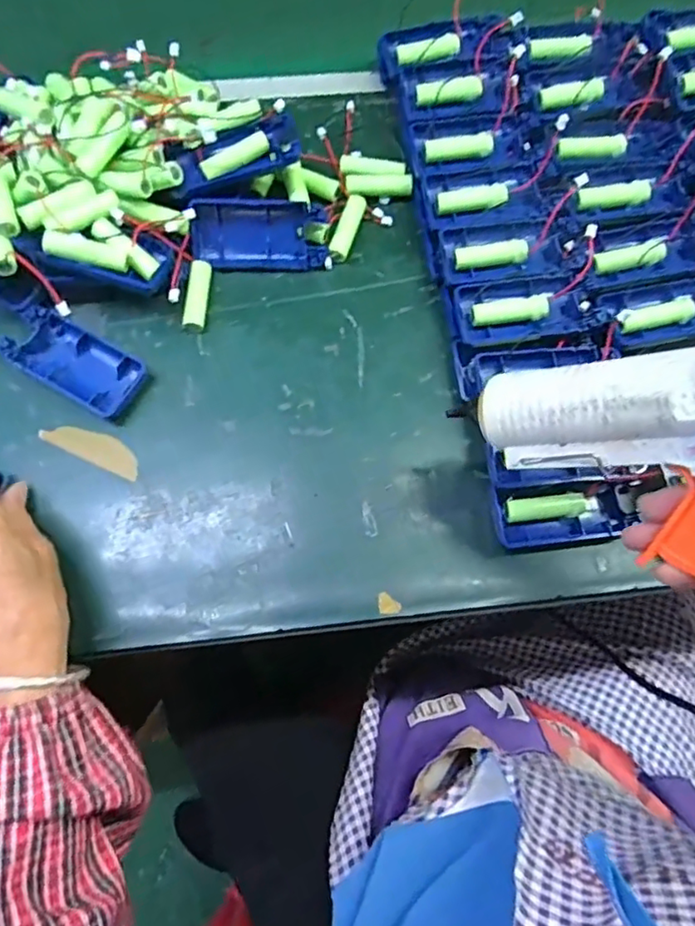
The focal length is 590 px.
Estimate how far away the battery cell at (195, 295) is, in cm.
41.6
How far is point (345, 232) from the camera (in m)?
0.430
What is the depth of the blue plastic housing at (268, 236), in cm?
42.0
